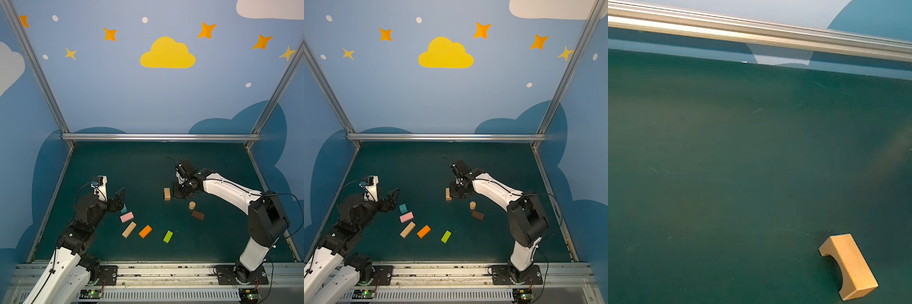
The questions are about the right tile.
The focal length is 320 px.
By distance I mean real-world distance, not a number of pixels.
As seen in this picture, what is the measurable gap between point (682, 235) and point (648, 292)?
0.07 meters

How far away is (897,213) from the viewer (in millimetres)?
496

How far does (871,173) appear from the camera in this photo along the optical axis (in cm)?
53.4

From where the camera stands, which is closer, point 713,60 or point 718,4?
point 718,4

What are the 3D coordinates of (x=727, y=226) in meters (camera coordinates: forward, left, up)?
(0.368, 0.041, -0.081)

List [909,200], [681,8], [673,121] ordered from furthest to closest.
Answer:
[909,200] > [681,8] > [673,121]

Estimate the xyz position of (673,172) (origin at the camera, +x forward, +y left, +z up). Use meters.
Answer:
(0.386, 0.111, -0.026)

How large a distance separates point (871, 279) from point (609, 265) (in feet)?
0.88

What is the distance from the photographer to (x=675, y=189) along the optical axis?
1.216ft

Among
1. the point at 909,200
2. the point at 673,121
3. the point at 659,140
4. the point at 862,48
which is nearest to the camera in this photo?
the point at 659,140

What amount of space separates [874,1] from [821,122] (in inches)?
10.21

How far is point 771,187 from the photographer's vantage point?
434mm

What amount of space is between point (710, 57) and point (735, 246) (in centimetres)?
35.1

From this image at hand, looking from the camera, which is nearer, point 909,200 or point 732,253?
point 732,253

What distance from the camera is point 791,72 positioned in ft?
2.13

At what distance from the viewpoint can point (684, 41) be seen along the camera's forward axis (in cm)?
53.9

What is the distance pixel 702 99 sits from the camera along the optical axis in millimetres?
498

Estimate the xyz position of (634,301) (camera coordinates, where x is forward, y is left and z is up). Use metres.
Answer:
(0.278, 0.117, -0.129)

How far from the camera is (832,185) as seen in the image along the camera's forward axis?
0.48m

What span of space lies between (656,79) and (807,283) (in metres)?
0.35

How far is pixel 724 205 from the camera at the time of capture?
1.260 feet

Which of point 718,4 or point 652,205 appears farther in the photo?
point 718,4

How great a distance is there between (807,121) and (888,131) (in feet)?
0.56
